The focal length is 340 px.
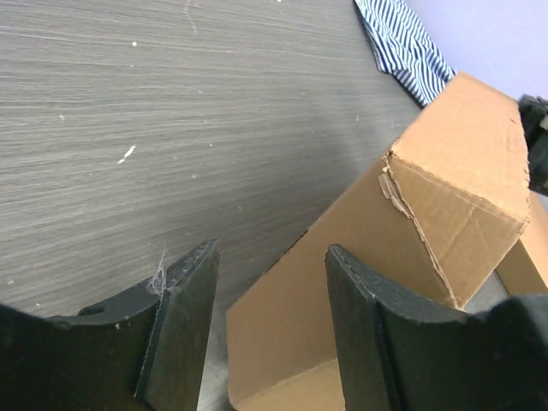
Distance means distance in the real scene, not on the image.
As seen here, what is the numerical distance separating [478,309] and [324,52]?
0.465 metres

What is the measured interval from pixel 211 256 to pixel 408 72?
2.004 feet

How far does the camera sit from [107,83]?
0.300 meters

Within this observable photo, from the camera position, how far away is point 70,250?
9.49 inches

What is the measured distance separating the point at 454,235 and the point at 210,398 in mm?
225

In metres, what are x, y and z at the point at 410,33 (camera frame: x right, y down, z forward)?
(0.282, -0.359, 0.688)

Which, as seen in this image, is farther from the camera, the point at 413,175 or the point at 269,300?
the point at 269,300

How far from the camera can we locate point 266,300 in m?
0.213

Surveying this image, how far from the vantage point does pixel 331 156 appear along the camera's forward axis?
44.2cm

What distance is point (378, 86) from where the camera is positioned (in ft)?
1.886

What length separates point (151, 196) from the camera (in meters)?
0.288

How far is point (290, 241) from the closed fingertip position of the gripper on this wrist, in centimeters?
20.9

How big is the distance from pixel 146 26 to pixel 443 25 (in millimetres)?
692

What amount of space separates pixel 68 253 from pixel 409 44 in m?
0.707

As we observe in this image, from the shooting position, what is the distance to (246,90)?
0.395 meters

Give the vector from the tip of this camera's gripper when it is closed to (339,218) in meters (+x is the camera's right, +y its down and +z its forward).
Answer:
(0.035, -0.011, 0.019)

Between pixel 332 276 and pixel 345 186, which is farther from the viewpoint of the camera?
pixel 345 186

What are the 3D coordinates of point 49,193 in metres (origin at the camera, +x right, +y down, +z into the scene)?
(-0.167, -0.010, 0.245)

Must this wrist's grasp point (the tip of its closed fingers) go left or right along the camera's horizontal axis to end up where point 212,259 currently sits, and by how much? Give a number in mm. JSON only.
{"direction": "left", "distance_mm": 23}

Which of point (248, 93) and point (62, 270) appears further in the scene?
point (248, 93)

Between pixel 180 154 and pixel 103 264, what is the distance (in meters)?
0.121

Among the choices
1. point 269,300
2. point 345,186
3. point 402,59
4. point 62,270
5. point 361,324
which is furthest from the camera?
point 402,59

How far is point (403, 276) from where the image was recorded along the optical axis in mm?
133

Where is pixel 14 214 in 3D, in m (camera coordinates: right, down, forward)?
(-0.180, 0.005, 0.229)

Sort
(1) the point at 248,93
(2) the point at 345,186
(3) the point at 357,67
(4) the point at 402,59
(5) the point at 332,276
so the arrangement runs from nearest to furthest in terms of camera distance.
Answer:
(5) the point at 332,276 → (1) the point at 248,93 → (2) the point at 345,186 → (3) the point at 357,67 → (4) the point at 402,59

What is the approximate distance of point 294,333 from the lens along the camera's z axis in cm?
18.1

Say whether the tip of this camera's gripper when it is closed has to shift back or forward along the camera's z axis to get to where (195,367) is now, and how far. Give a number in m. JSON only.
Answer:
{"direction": "back", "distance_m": 0.041}
